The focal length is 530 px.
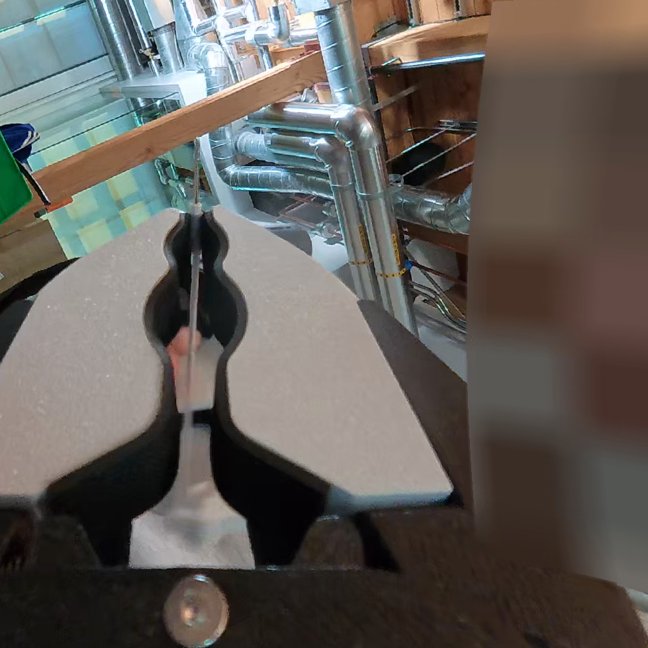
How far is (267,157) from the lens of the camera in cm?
399.1

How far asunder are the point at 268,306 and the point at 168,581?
0.160 feet

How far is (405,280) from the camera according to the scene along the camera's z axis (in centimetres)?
329.8

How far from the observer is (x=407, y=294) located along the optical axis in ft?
11.023

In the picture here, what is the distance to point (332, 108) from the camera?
113.00 inches

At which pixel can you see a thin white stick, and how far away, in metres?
(194, 273), 0.123 metres

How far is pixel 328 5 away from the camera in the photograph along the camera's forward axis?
258.4 centimetres

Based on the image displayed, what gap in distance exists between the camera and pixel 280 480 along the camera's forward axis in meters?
0.071

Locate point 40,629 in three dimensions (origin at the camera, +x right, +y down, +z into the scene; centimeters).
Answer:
(-2.6, 2.8, 4.9)

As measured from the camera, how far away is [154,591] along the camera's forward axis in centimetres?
5.3

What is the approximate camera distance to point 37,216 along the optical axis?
3999 mm

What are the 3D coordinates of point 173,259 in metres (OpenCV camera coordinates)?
(-0.030, -0.013, 0.100)
